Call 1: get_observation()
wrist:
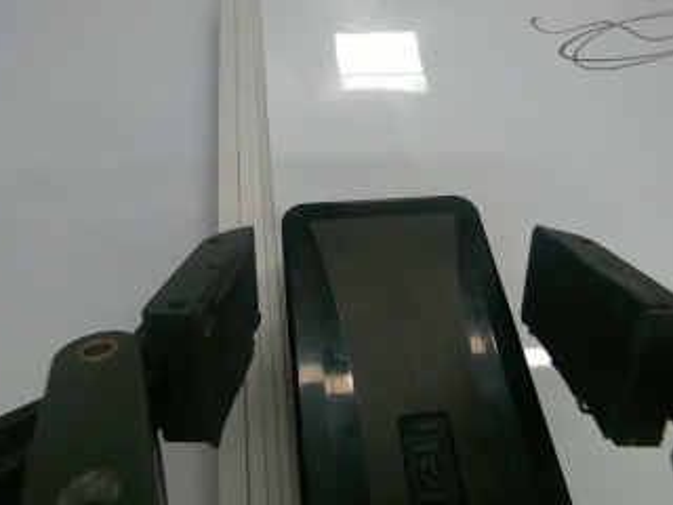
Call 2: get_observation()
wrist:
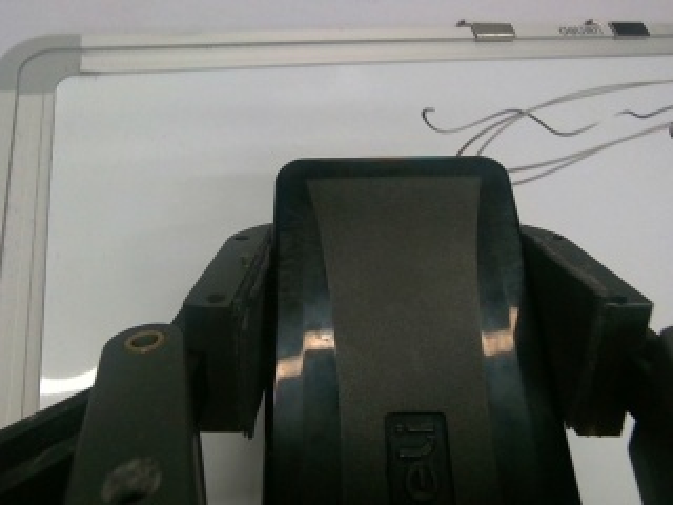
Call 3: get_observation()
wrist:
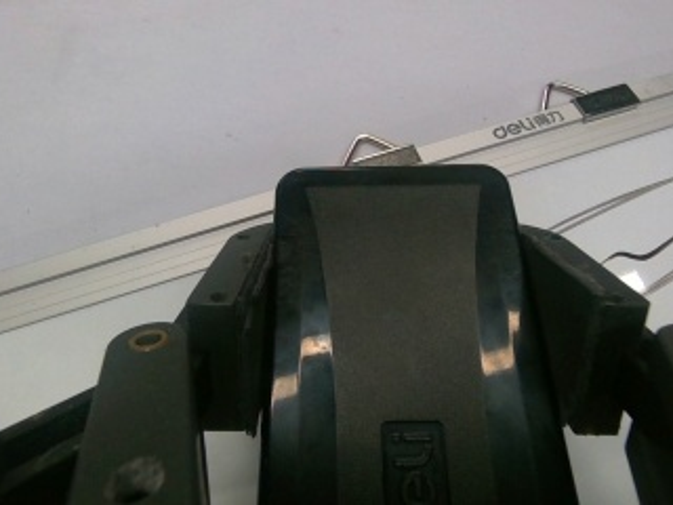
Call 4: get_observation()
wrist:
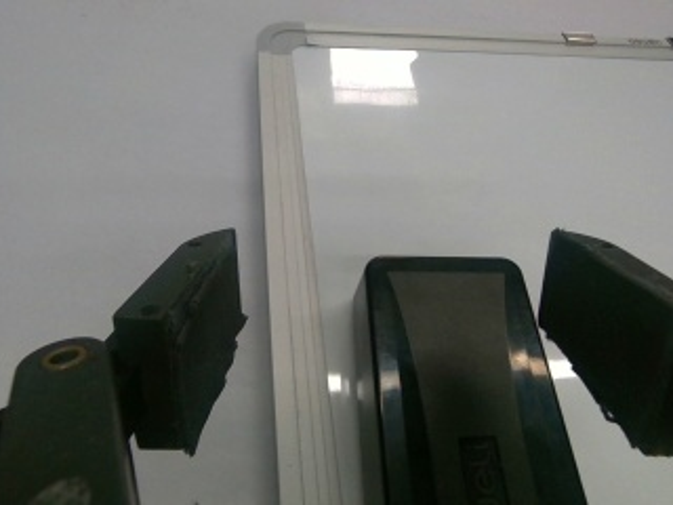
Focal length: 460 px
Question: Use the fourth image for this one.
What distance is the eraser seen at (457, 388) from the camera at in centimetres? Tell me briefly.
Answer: 11.9 cm, roughly.

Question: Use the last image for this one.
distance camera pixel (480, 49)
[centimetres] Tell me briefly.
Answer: 24.4 cm, roughly.

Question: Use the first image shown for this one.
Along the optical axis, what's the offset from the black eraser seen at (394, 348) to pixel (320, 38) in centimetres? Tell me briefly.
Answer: 9.6 cm behind.

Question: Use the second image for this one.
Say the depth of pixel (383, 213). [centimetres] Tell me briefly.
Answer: It's 8.8 cm away.

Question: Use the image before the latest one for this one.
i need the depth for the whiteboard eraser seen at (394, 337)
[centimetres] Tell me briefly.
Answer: I'd estimate 7.5 cm.

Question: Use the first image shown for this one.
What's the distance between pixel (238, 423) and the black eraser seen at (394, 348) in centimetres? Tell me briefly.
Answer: My estimate is 4.3 cm.

